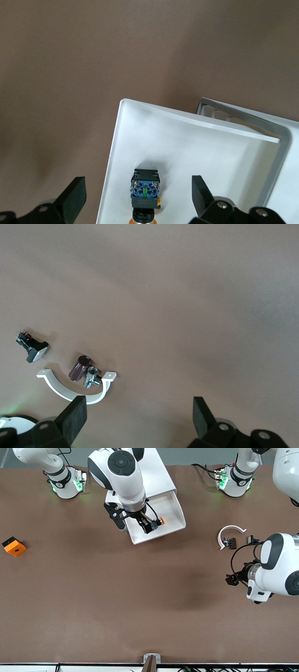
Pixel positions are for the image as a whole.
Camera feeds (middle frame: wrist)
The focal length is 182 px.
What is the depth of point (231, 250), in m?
0.257
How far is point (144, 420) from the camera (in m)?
0.473
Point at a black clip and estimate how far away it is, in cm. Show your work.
Pixel: (32, 347)
Edge pixels: (16, 341), (42, 354)
Size in the image = sqrt((42 - 16)^2 + (354 - 341)^2) = 29 px
Physical size ≈ 6.4 cm
Distance = focal length * physical size / size in the image = 182 * 6.4 / 29 = 40.2 cm
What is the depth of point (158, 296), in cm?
30.8
